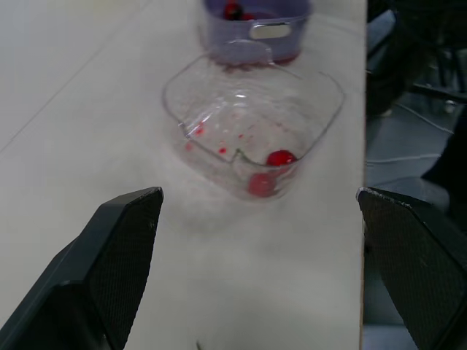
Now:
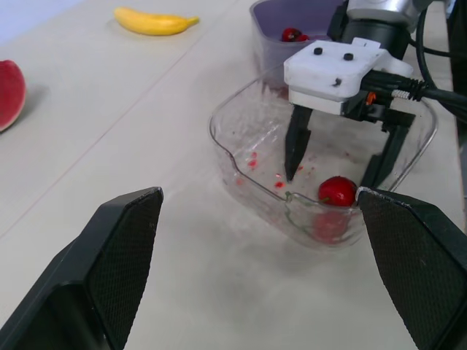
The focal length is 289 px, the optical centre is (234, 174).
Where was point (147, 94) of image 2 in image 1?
[92, 60]
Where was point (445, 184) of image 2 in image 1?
[351, 149]
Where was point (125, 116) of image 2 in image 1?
[72, 82]
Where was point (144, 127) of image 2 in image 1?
[93, 95]
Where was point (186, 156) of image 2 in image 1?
[138, 124]
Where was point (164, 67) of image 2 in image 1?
[108, 32]
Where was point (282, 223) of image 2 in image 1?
[225, 182]
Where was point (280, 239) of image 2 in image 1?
[223, 195]
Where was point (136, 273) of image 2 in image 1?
on the gripper
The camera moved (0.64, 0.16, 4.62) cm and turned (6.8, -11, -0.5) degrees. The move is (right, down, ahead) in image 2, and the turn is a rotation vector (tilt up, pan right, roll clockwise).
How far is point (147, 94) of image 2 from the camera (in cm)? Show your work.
Match in image 1: (92, 60)
Lens distortion: small
With the camera's turn undone = (92, 60) rotated by (-6.8, 11, 0.5) degrees = (160, 104)
Disparity in x = 160 - 147 = 13 px
Pixels from centre = 160 - 234 = -74 px
Depth = (focal length · move right - pixels from centre · move ahead) / disparity = (289 · 0.64 - (-74) · 4.62) / 13 = (184.96 - (-341.88)) / 13 = 526.84 / 13 = 40.5 cm
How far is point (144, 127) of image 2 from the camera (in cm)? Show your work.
Match in image 1: (93, 95)
Lens distortion: small
With the camera's turn undone = (93, 95) rotated by (-6.8, 11, 0.5) degrees = (159, 134)
Disparity in x = 159 - 144 = 15 px
Pixels from centre = 159 - 234 = -75 px
Depth = (focal length · move right - pixels from centre · move ahead) / disparity = (289 · 0.64 - (-75) · 4.62) / 15 = (184.96 - (-346.5)) / 15 = 531.46 / 15 = 35.4 cm
